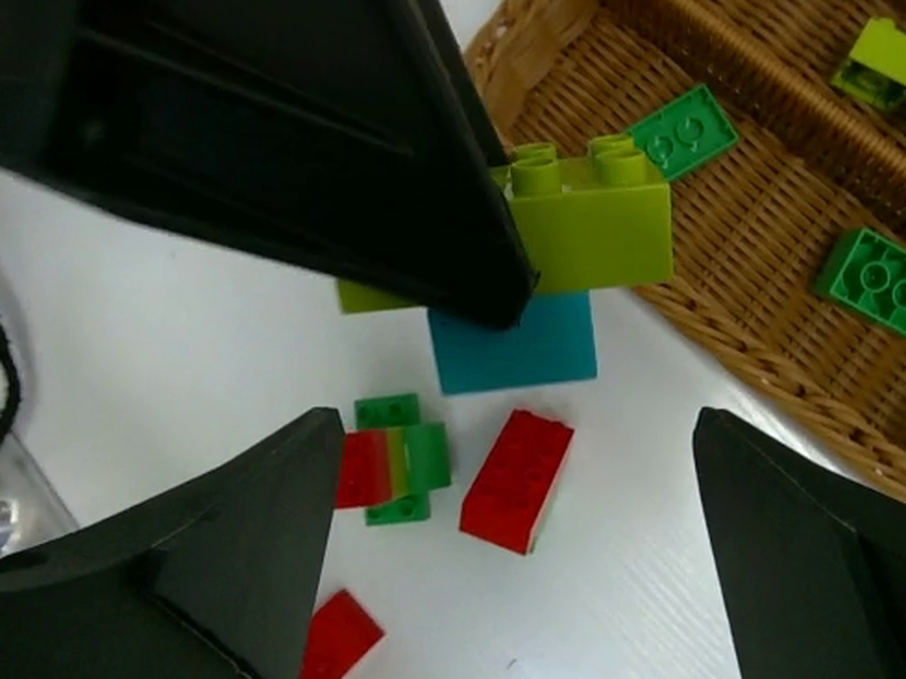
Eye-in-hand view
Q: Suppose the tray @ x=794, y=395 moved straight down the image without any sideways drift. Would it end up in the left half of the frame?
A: no
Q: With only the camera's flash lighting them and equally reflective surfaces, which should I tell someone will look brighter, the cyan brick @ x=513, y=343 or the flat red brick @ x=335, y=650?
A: the cyan brick
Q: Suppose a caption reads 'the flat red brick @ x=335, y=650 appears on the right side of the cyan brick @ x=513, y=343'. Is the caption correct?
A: no
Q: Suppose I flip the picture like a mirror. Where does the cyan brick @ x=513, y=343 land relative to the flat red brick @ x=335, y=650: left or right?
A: left
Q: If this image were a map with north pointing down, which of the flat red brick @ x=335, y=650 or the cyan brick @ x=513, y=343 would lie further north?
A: the flat red brick
